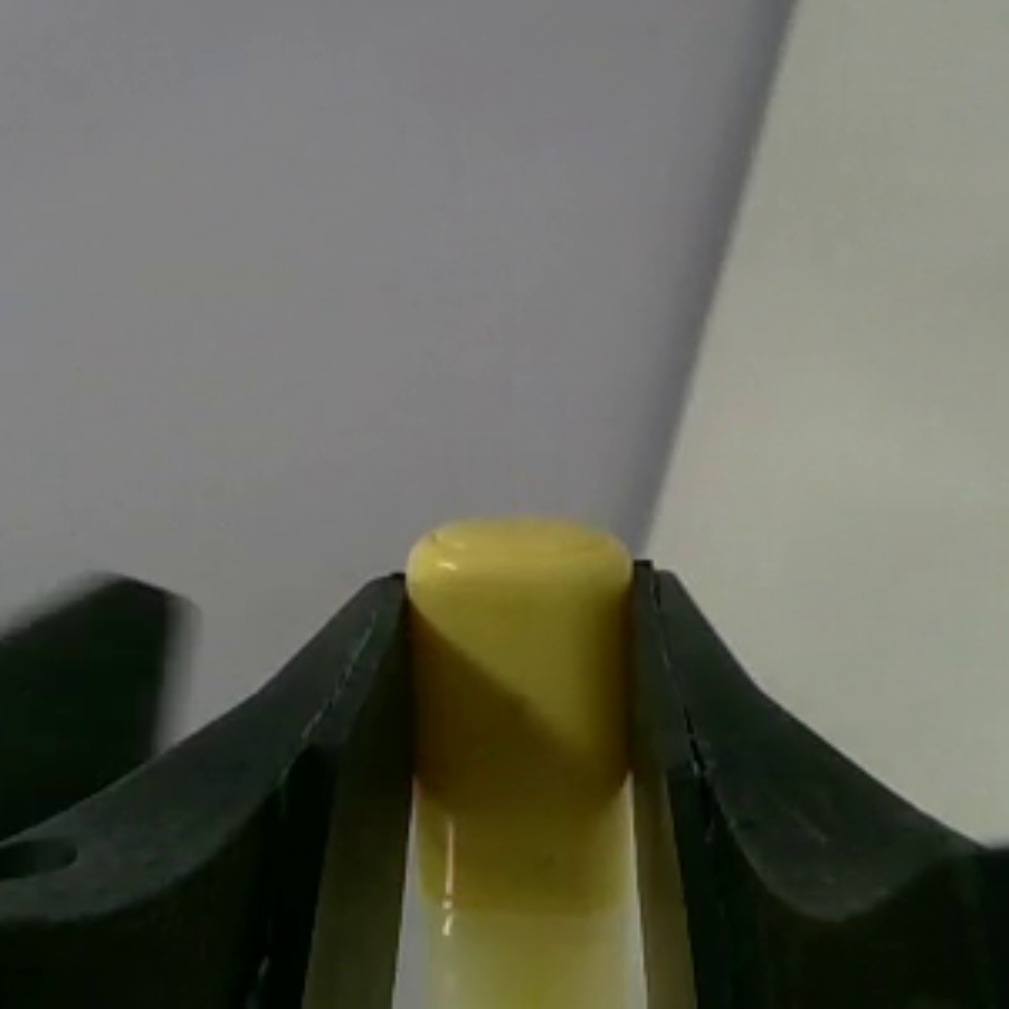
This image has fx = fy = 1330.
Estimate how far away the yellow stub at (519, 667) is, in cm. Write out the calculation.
Physical span ≈ 4.1 cm
Endpoints: (519, 521), (519, 906)
Span in the image = 906 - 521 = 385 px
Depth = focal length * physical span / span in the image = 1330 * 4.1 / 385 = 14.2 cm
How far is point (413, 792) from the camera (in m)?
0.137
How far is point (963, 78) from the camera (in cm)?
49.2
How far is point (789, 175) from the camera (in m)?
0.613
